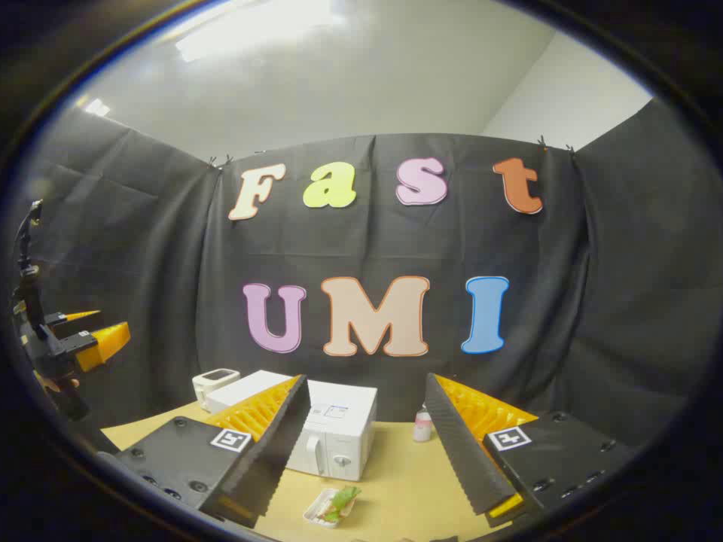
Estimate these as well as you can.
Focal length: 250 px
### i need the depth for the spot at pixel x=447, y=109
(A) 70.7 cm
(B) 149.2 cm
B

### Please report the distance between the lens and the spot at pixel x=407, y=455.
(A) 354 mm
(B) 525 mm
B

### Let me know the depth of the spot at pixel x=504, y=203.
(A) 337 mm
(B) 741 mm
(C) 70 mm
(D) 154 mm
B

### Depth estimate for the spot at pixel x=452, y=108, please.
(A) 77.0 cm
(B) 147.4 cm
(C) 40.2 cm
B

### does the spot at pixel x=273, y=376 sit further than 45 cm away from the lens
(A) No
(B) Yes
B

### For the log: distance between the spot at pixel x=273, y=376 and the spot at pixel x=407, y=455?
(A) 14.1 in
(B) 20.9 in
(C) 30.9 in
B

